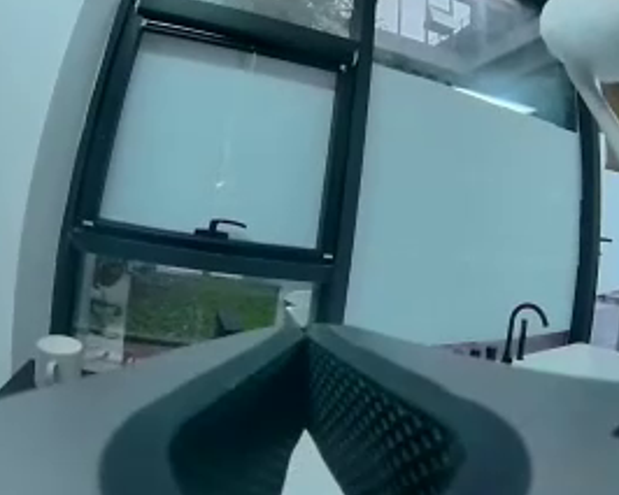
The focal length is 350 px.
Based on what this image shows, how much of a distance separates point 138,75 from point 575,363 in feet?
8.903

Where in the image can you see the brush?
(599, 33)

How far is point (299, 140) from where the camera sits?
1.515 metres

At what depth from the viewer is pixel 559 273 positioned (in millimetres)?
2211

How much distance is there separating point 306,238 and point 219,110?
0.676 m

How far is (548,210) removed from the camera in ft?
6.919

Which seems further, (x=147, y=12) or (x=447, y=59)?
(x=447, y=59)

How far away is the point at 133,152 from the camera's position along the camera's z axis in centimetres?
130.7

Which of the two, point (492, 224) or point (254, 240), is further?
point (492, 224)

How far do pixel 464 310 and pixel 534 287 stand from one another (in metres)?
0.626

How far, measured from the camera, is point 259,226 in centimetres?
149.8

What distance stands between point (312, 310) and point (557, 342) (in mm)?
1949

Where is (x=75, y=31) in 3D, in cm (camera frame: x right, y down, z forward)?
(-77.2, -64.8, 85.9)

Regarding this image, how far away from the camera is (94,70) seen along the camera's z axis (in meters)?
1.112

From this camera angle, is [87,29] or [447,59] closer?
[87,29]

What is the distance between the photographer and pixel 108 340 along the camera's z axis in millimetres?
1384

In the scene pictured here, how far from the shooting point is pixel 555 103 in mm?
2088

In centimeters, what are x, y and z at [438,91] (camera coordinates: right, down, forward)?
(72.9, -83.8, 173.7)
